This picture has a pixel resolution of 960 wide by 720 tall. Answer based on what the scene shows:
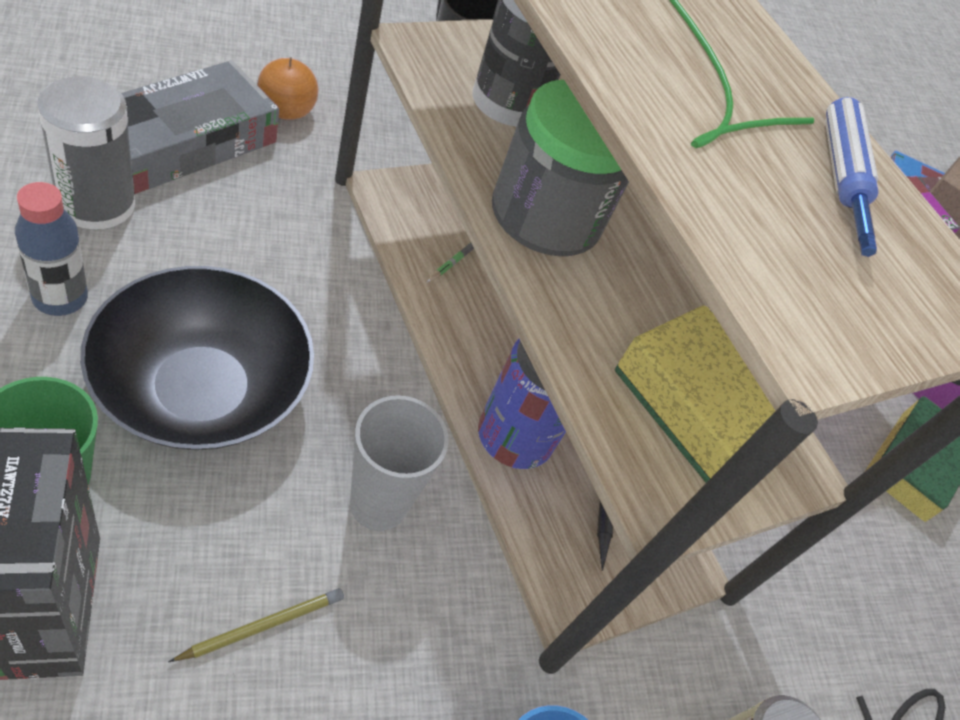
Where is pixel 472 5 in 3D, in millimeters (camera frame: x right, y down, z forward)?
(-9, -404, 1012)

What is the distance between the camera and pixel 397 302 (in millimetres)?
830

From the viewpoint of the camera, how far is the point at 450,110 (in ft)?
2.375

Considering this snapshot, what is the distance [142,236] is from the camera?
0.807 metres

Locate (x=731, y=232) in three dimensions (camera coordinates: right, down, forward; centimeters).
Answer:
(12.7, -6.4, 44.9)

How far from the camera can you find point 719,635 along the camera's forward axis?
0.719m

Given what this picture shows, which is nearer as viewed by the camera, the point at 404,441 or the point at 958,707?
the point at 404,441

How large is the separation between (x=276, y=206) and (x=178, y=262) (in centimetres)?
11.7

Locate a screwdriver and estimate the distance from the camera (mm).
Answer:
[853, 166], 477 mm

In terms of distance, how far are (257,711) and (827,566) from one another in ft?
1.623

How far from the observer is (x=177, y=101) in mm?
852

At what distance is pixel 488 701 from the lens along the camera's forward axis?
644 millimetres

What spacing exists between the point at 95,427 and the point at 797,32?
3.760 ft

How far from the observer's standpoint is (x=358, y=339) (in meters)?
0.800

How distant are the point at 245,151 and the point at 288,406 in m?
0.328

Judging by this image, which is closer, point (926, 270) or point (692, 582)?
point (926, 270)

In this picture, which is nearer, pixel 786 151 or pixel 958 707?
pixel 786 151

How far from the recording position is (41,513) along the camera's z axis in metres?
0.486
